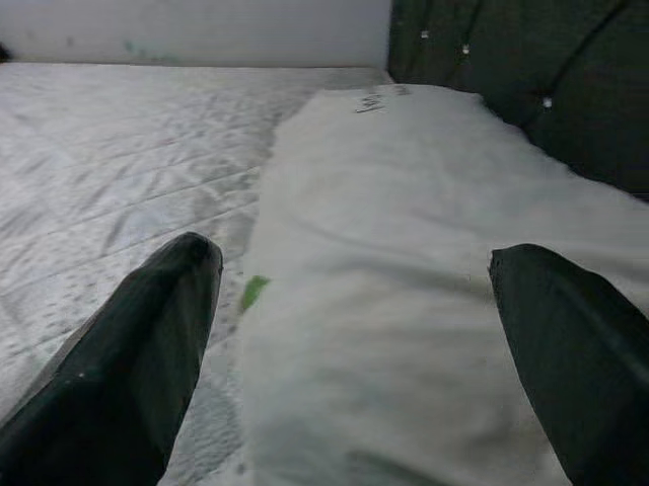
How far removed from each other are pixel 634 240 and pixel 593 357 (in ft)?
0.691

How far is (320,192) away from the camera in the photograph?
343 mm

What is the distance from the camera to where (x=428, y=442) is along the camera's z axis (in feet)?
0.714

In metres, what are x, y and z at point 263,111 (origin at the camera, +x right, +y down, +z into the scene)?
(-0.143, -0.294, 0.951)

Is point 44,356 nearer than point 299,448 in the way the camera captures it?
No

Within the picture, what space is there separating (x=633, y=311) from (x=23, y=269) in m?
0.560

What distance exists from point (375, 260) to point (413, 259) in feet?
0.077

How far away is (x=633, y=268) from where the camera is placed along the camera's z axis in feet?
0.695

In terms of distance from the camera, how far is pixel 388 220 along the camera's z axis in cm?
28.4

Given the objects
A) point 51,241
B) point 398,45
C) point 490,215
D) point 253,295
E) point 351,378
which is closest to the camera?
point 351,378

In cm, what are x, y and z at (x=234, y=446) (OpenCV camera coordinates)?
(-6.6, 15.3, 30.3)

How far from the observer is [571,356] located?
2.83 inches

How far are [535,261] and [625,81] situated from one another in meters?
0.354

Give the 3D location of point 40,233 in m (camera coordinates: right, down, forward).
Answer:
(-0.364, -0.007, 0.525)

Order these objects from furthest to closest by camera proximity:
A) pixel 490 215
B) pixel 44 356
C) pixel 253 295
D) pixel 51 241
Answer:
1. pixel 51 241
2. pixel 44 356
3. pixel 253 295
4. pixel 490 215

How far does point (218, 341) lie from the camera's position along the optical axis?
386 millimetres

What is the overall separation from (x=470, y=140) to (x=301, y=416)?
26.3 cm

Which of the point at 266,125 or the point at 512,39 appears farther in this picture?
the point at 266,125

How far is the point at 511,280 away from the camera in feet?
0.309

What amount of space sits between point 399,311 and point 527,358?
0.153m

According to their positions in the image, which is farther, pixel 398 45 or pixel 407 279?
pixel 398 45

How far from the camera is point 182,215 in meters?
0.573

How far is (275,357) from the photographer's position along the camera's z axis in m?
0.258
